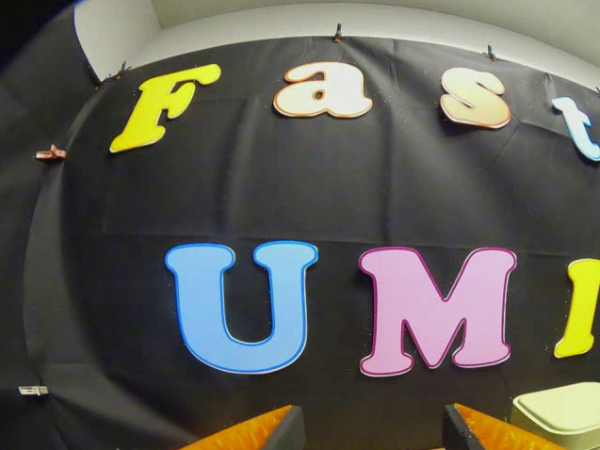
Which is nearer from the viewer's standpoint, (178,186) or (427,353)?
(427,353)

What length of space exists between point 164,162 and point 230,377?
59.4 centimetres

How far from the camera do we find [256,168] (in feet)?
2.14

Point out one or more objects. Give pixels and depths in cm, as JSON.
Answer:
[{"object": "bin", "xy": [580, 417], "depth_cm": 18.7}]

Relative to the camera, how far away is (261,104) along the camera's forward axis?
694 millimetres

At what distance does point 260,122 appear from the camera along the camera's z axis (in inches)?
26.82

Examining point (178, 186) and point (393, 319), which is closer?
point (393, 319)

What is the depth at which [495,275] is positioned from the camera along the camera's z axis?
1.707 ft

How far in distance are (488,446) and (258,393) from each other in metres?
0.63

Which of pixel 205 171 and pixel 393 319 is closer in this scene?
pixel 393 319

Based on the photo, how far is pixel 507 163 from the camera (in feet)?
1.82

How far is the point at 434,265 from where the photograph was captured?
0.54 meters

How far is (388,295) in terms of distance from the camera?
552 mm

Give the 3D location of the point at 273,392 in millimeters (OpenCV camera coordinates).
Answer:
(-77, 405, 566)

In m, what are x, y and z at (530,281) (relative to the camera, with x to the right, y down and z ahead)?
(0.498, 0.124, 0.505)

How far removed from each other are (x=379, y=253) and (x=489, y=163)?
34.3 cm

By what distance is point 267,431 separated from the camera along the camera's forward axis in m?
0.10

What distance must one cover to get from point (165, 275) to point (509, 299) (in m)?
0.77
